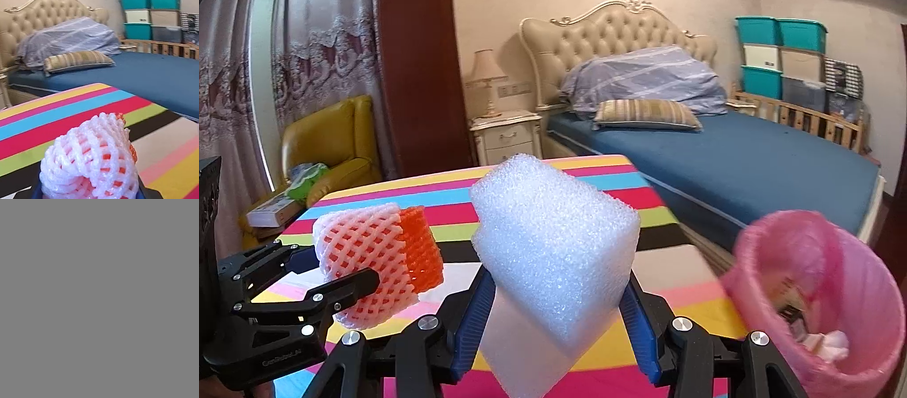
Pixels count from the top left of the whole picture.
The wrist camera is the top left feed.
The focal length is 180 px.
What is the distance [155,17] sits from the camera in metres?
3.080

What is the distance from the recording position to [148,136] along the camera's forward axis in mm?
305

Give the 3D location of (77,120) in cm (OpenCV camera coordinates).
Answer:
(-4.7, 4.5, 37.3)

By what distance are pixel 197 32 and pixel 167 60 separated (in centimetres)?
152.8

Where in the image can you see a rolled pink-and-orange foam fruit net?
(91,184)

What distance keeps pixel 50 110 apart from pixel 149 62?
4.654ft

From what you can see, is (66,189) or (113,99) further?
(113,99)

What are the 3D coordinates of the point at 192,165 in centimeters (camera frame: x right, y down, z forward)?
(14.1, 9.2, 22.7)

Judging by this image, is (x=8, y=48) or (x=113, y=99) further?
(x=8, y=48)

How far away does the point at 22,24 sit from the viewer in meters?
1.863

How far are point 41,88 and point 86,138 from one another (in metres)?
1.435

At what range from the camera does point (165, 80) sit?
3.583 ft

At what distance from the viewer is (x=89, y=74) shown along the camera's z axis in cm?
129.7

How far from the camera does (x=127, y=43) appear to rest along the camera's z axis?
3630mm

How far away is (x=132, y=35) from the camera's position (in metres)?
3.530

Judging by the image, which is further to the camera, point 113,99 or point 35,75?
point 35,75

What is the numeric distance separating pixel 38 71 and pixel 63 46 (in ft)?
1.342

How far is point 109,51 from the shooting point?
2161mm
